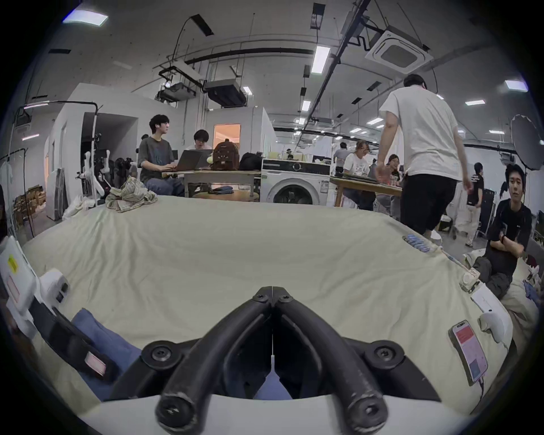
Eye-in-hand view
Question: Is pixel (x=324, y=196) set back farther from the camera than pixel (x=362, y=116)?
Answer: No

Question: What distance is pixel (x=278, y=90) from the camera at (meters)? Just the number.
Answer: 5.8

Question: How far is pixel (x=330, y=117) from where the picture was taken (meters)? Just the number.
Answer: 6.7

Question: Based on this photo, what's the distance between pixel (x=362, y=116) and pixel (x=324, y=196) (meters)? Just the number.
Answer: 7.9

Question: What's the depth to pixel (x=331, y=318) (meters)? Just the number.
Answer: 0.2

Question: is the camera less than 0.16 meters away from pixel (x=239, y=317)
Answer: Yes

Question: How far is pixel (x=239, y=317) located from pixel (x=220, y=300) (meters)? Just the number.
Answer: 0.2

